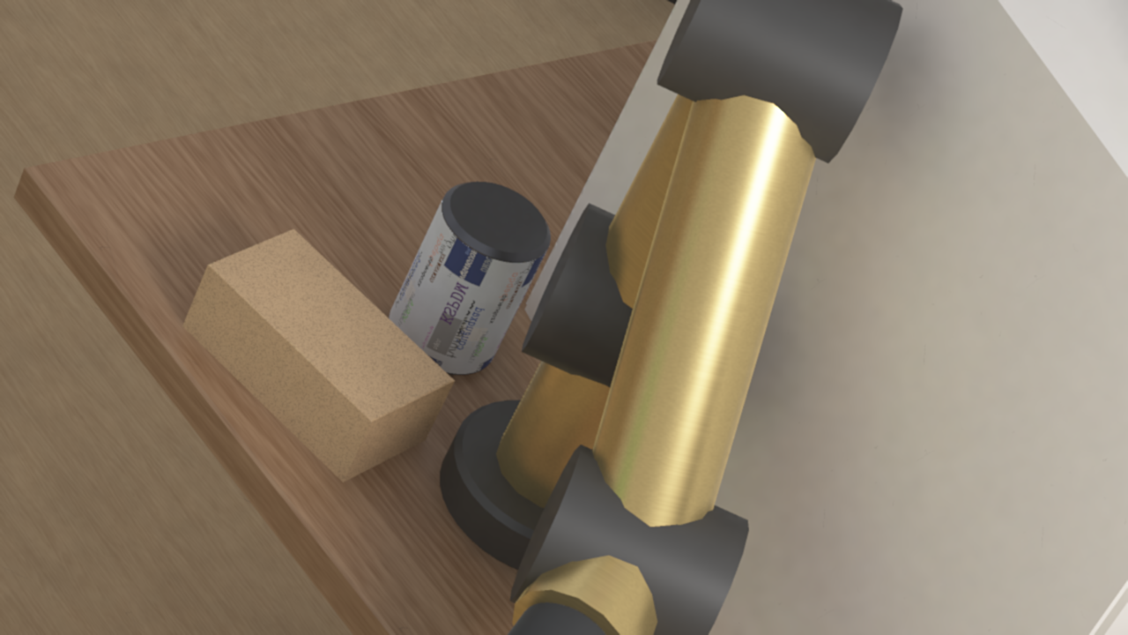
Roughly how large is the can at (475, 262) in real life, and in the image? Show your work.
Actual size ≈ 11.9 cm
Edges: (429, 355), (512, 190)
Apparent size = √((512 - 429)² + (355 - 190)²) = 185 px
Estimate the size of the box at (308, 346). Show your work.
Actual size ≈ 16.8 cm
Edges: (218, 261), (414, 446)
Apparent size = √((414 - 218)² + (446 - 261)²) = 270 px
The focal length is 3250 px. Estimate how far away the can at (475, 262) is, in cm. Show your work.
Depth = focal length × actual size / apparent size = 3250 × 11.9 / 185 = 209.1 cm
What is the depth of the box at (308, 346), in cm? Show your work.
Depth = focal length × actual size / apparent size = 3250 × 16.8 / 270 = 202.2 cm
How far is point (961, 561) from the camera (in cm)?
180.8
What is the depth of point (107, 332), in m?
3.025
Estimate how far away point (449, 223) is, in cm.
204.9
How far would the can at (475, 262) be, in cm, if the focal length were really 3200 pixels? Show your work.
Depth = focal length × actual size / apparent size = 3200 × 11.9 / 185 = 205.8 cm
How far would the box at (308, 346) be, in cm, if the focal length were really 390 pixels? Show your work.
Depth = focal length × actual size / apparent size = 390 × 16.8 / 270 = 24.3 cm
